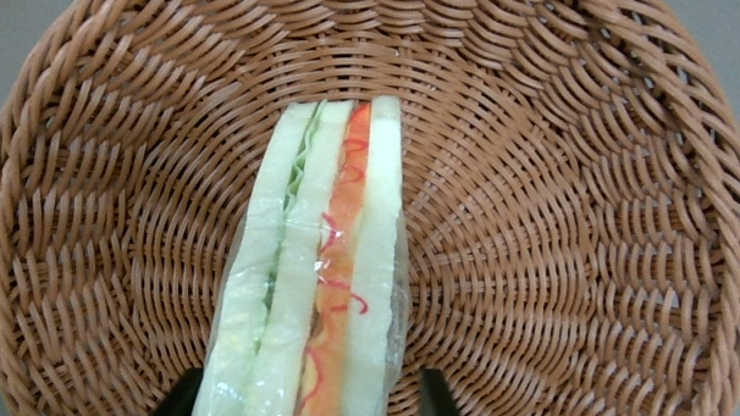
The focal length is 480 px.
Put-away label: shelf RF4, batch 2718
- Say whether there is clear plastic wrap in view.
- Yes, there is clear plastic wrap in view.
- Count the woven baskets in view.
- There is one woven basket.
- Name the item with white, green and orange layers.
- A sandwich
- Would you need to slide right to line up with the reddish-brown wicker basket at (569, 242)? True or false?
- True.
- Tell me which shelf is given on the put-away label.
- Shelf RF4
